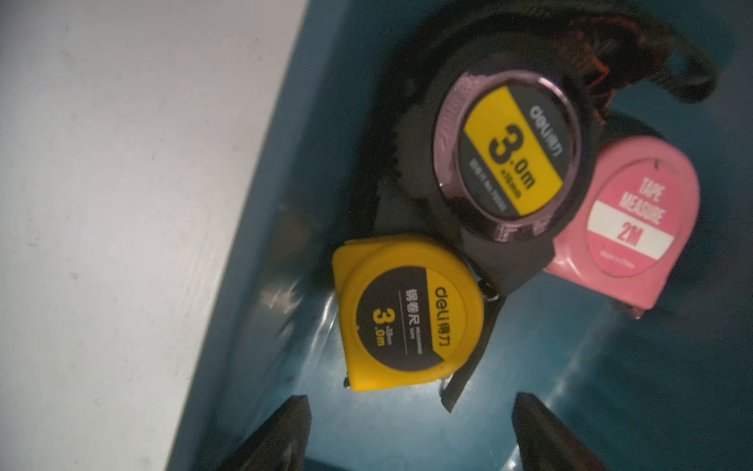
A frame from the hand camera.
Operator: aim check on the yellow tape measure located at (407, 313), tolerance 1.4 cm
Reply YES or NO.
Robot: NO
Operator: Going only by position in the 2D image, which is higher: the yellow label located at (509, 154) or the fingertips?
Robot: In the 2D image, the yellow label located at (509, 154) appears higher than the fingertips.
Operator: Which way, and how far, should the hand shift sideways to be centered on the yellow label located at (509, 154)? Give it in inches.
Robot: 1.3 in right, approximately.
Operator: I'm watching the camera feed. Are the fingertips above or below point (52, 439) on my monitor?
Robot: The fingertips appear above point (52, 439) in the shot.
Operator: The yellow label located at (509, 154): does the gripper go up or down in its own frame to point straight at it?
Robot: You'd move up.
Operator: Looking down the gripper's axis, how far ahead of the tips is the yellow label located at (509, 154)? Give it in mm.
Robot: It's 14 mm.
